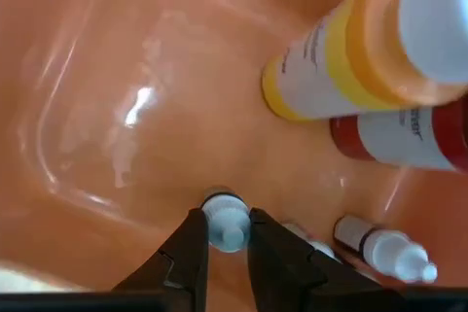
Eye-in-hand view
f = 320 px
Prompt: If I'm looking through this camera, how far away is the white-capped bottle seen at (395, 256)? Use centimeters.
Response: 12.1 centimeters

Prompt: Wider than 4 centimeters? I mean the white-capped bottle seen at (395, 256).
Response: no

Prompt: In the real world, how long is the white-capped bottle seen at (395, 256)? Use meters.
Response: 0.046 meters

